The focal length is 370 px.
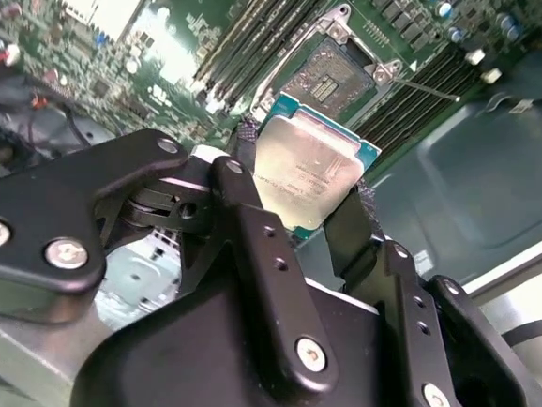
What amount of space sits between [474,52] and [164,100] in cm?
22.7

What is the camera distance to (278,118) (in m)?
0.133

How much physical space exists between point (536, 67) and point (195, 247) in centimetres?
26.8

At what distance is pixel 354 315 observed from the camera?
8.8 centimetres

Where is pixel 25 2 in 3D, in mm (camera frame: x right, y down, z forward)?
(-170, -139, 253)

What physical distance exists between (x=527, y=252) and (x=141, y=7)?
0.906 feet

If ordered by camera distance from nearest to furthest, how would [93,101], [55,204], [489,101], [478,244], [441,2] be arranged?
[55,204], [478,244], [441,2], [489,101], [93,101]

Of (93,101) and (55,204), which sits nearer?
(55,204)

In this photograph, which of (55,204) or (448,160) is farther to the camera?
(448,160)

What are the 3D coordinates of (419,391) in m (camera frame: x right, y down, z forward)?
(0.027, 0.034, 0.067)

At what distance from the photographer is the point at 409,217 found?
26.9 centimetres

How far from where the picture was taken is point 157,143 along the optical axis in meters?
0.102

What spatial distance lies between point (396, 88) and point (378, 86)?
0.014 m

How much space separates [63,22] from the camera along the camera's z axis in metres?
0.260

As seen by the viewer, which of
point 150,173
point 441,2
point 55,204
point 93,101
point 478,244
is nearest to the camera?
point 55,204

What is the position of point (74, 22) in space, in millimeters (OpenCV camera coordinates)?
(-139, -129, 260)

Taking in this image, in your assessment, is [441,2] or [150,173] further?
[441,2]

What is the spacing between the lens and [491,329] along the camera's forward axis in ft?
0.330

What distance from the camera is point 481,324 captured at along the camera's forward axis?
100mm

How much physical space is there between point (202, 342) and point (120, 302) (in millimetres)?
280

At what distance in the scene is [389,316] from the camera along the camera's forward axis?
0.090m

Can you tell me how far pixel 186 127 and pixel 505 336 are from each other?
33.4cm

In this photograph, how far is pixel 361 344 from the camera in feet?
0.264
